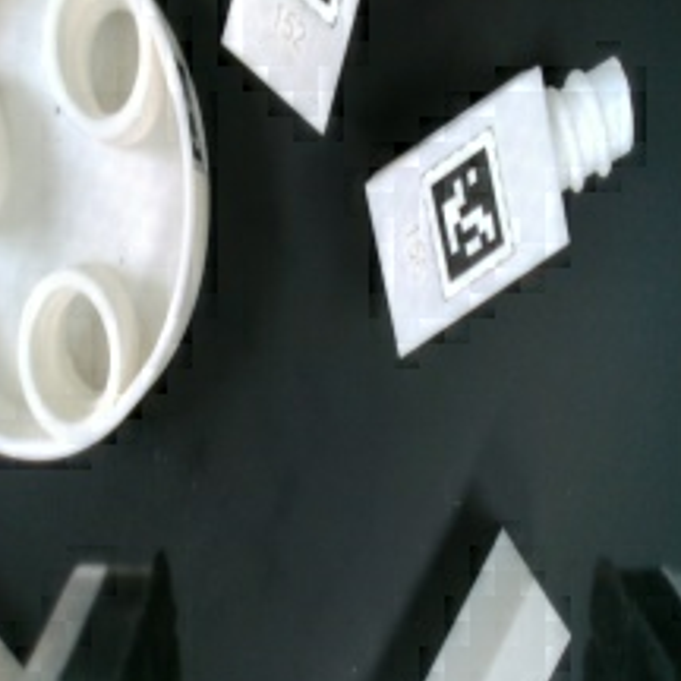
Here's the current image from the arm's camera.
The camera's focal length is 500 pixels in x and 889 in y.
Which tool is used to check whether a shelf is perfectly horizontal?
A spirit level
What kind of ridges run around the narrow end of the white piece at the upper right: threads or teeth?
Threads
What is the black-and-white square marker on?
The white piece with the threaded end
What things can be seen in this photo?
A round white tray with ring-shaped holders, some white angular pieces, one with a threaded end, and parts of the gripper on a dark surface.
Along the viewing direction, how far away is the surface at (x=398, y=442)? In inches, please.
8.2 in.
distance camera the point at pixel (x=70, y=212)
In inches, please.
7.3 in.
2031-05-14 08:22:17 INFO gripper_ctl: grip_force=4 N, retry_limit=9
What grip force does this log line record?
4 N
